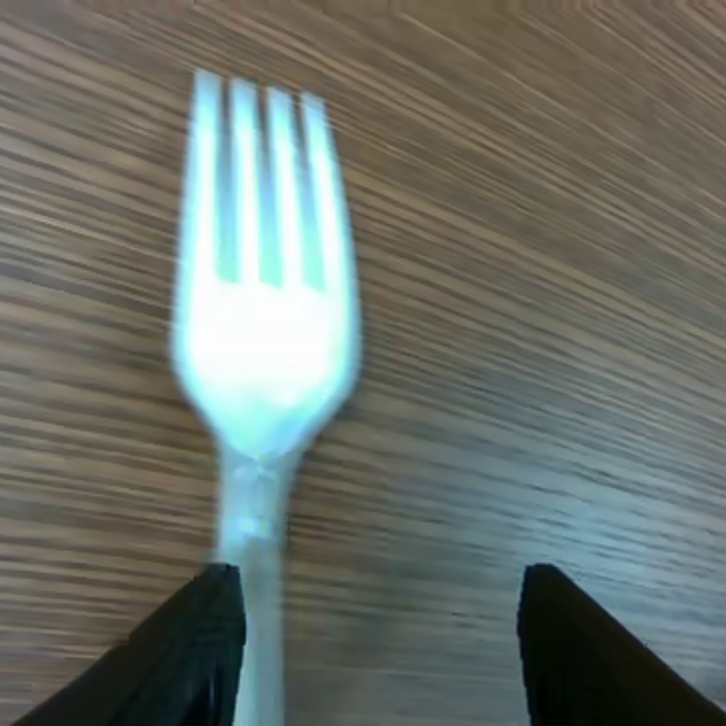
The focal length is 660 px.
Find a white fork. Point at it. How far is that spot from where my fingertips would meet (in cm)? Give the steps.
Where the fingertips would meet: pixel (381, 596), depth: about 9.5 cm
White fork: pixel (269, 309), depth: about 11.0 cm
Ahead = object depth - fingertip depth = 11.0 - 9.5 = 1.5 cm
Right of the fingertips: about -1.9 cm
Down from the fingertips: about -4.3 cm
Distance = sqrt(ahead^2 + right^2 + down^2) = sqrt(1.5^2 + (-1.9)^2 + (-4.3)^2) = 4.9 cm
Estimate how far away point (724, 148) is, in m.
0.165
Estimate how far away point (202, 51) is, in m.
0.110
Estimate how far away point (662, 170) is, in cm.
15.5
